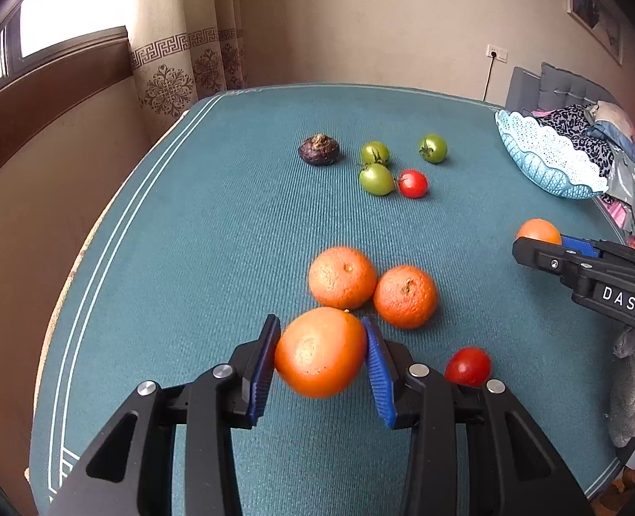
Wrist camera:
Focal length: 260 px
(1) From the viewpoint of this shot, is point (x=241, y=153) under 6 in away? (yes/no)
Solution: no
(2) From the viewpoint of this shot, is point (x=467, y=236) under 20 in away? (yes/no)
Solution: yes
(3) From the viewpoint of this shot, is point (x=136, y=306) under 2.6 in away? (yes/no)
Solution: no
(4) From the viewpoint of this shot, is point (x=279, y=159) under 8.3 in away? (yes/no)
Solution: no
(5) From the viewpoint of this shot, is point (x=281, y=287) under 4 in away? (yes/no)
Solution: no
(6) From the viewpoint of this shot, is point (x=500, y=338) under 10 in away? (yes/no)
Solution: yes
